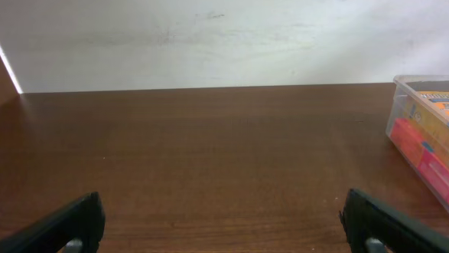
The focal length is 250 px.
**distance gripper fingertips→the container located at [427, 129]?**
roughly 352 mm

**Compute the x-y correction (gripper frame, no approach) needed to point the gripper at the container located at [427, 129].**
267 mm to the right and 86 mm down

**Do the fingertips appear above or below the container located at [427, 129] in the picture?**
below

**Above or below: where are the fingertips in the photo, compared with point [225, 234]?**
above

